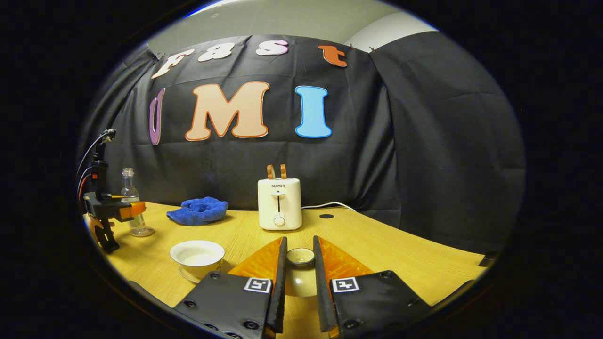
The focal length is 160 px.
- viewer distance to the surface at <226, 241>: 13 inches.
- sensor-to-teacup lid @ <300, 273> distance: 4 inches.
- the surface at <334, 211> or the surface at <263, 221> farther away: The surface at <334, 211>.
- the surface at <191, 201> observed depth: 20 inches.
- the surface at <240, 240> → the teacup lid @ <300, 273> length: 13 inches.
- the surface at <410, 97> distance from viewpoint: 20 inches.
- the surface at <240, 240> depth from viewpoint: 14 inches.
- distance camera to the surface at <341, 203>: 27 inches.
